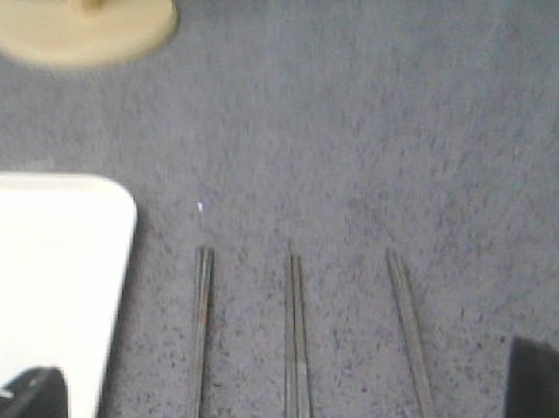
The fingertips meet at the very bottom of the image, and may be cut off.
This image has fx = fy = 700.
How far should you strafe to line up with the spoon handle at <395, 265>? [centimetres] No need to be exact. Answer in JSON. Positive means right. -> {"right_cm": 6}
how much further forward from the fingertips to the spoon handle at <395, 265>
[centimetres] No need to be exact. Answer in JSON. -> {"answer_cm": 26}
